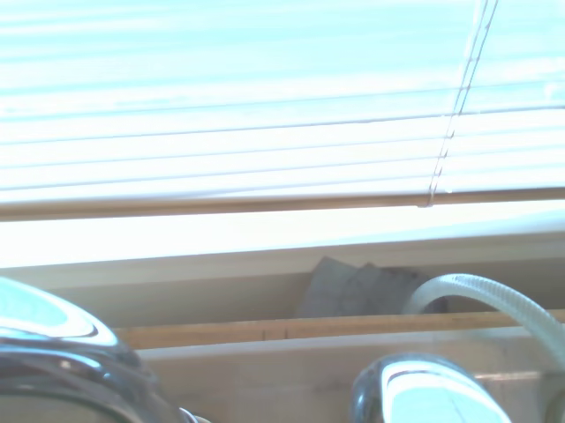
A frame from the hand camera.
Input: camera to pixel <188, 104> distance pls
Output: approximately 47.5 centimetres
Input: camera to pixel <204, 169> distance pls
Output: approximately 53.5 centimetres
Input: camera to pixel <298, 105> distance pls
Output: approximately 48.4 centimetres
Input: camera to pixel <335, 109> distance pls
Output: approximately 49.0 centimetres
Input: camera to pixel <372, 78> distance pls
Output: approximately 46.8 centimetres
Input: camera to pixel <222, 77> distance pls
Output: approximately 45.8 centimetres
